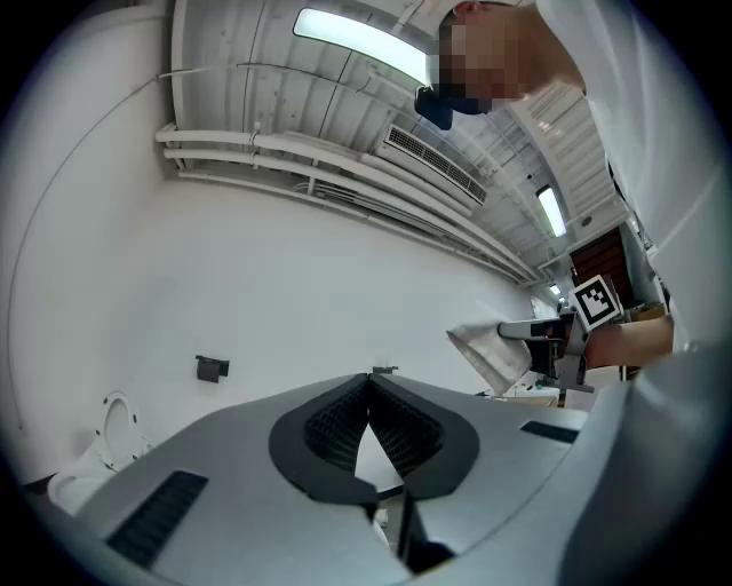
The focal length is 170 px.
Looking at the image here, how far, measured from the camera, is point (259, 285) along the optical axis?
1227 mm

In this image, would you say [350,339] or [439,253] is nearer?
[350,339]

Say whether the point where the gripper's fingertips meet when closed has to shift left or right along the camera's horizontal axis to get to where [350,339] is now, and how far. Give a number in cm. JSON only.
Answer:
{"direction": "left", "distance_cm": 11.7}

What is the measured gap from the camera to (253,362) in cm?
102.1

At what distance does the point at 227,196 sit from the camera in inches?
53.04

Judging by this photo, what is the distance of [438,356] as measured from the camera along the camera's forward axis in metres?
1.713

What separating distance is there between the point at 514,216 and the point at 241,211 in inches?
151.12

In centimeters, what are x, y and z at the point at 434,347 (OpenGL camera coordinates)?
(75.6, -61.1, -173.2)

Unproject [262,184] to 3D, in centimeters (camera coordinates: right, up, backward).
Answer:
(-102.3, 107.2, -143.3)

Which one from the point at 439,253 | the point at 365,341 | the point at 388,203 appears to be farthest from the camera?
the point at 439,253

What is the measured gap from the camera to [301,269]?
56.30 inches

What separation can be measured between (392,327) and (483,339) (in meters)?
1.359

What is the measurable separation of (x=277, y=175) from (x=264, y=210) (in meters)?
0.626

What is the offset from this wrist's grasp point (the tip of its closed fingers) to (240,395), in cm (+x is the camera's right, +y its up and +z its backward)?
(-83.0, -64.8, -79.2)

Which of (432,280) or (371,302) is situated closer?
(371,302)

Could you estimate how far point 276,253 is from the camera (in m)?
1.382

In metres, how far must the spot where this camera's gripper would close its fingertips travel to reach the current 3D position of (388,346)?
1.485

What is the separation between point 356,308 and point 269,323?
0.723 metres

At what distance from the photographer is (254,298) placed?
117.8 cm

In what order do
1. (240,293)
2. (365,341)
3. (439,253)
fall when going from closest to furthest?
(240,293), (365,341), (439,253)

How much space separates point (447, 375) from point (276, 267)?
2.034m

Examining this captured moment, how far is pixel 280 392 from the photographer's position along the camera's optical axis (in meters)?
1.025

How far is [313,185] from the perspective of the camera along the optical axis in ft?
5.154

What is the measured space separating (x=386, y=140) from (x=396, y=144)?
0.342ft

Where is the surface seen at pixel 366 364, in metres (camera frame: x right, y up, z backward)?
(0.023, -0.612, -1.361)

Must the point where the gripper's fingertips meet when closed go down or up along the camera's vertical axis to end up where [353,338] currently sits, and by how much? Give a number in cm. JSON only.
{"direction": "down", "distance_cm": 34.3}

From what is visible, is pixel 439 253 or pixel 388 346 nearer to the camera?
pixel 388 346
